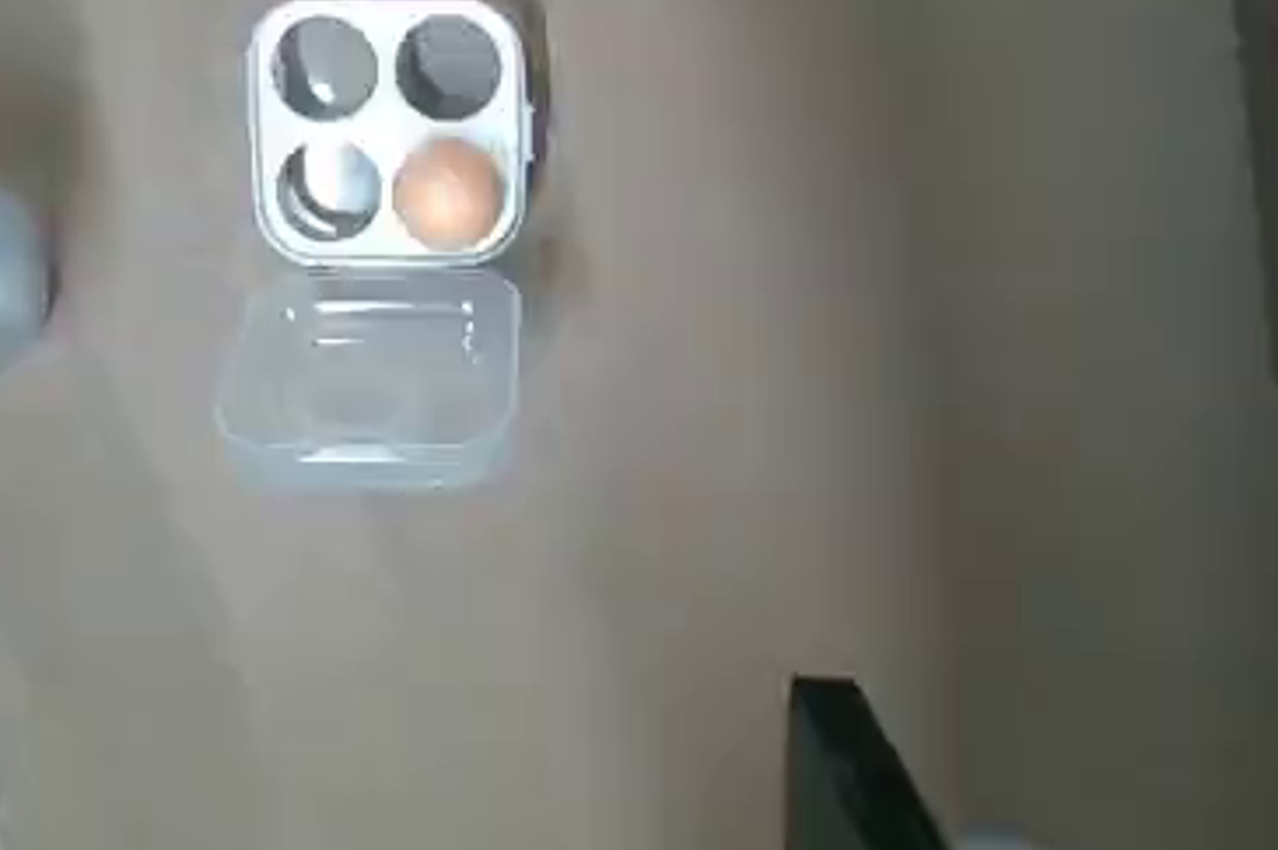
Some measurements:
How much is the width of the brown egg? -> 1.6 inches
